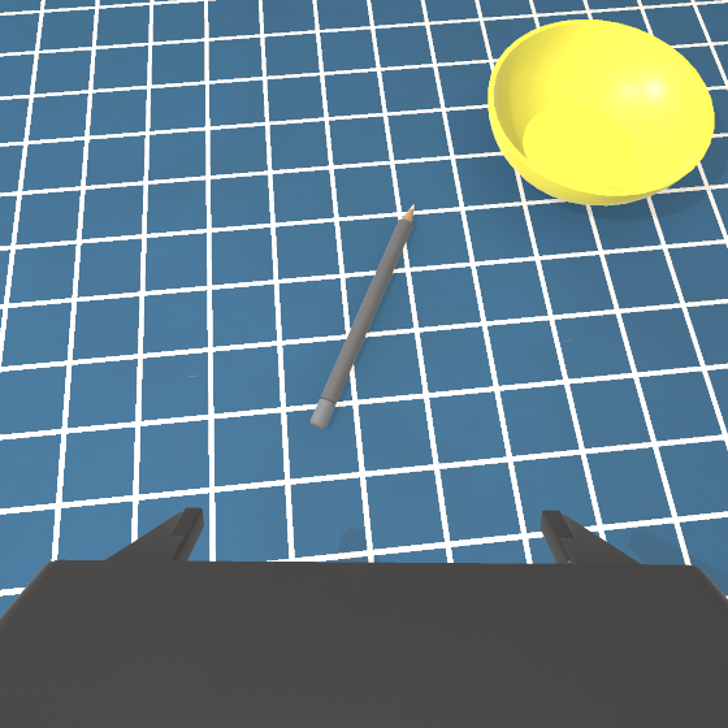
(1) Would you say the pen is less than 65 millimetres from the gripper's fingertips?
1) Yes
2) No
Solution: 2
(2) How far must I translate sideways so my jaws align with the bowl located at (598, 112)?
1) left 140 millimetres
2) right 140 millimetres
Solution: 2
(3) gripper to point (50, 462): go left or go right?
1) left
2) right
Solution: 1
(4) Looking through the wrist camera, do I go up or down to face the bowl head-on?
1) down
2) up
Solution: 2
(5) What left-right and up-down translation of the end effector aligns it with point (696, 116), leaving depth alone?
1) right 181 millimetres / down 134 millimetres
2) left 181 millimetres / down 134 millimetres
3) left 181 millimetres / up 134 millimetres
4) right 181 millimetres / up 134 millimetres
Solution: 4
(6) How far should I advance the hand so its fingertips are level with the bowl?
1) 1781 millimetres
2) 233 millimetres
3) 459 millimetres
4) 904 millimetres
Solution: 2
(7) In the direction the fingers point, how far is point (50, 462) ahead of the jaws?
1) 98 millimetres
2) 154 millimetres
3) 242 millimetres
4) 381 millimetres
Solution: 1
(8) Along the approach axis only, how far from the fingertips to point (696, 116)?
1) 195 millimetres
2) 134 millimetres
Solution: 1
